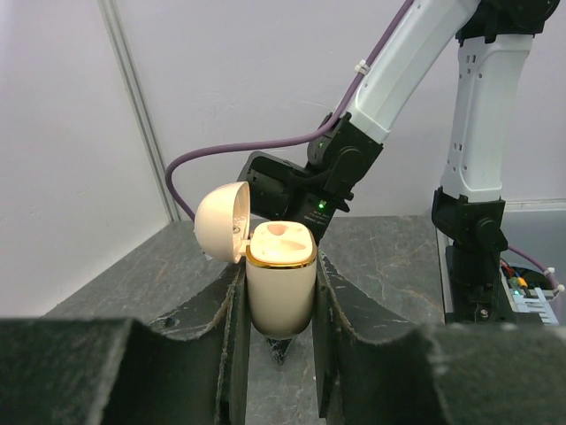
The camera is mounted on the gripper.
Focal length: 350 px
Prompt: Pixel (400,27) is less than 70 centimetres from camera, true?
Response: Yes.

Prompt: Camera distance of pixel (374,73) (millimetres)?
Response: The depth is 366 millimetres.

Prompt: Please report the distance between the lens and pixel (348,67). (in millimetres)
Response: The depth is 729 millimetres.

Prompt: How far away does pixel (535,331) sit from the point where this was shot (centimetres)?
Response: Maybe 3.4 centimetres.

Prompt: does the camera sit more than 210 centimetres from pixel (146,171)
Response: No.

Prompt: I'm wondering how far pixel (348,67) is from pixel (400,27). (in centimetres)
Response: My estimate is 38.8 centimetres.

